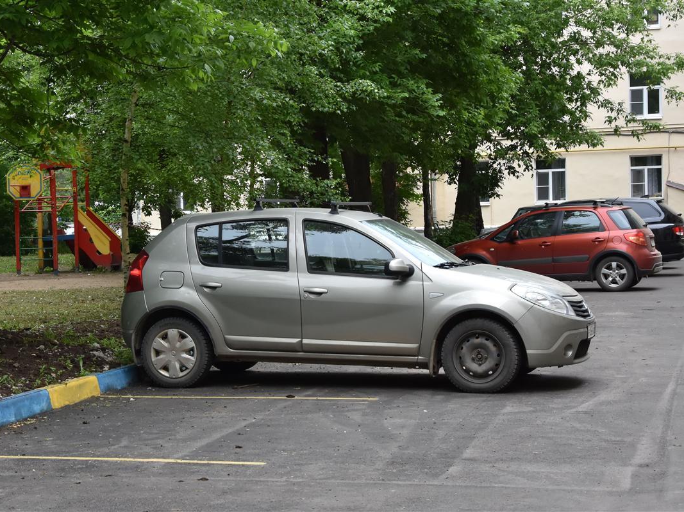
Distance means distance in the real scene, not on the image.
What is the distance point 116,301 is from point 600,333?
8.70 meters

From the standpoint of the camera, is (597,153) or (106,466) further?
(597,153)

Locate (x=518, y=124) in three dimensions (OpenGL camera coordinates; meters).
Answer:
(5.22, 3.90, -29.11)

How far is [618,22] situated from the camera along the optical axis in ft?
101

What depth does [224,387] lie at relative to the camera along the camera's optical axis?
968 centimetres

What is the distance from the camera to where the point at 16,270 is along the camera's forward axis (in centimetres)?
2901

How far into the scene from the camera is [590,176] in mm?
47414

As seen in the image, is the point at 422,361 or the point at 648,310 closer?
the point at 422,361

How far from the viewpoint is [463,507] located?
5196mm

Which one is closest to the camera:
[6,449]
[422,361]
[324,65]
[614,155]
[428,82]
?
[6,449]

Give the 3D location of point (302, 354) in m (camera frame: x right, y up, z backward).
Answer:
(-0.37, -0.93, -9.23)

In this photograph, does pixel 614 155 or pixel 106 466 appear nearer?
pixel 106 466

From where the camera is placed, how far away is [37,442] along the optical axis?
7.19 meters

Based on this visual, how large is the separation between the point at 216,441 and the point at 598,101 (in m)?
27.7

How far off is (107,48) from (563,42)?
902 inches

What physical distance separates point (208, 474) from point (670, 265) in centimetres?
2541

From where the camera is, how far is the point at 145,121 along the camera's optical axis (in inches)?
546

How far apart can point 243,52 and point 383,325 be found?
158 inches

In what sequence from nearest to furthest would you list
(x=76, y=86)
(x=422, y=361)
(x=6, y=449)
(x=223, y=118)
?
(x=6, y=449), (x=422, y=361), (x=76, y=86), (x=223, y=118)

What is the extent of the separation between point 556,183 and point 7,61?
38.8 meters

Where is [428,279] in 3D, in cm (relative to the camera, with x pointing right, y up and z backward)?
(78, -21, -891)

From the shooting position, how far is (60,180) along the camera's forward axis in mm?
50241

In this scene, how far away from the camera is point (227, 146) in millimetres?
13952
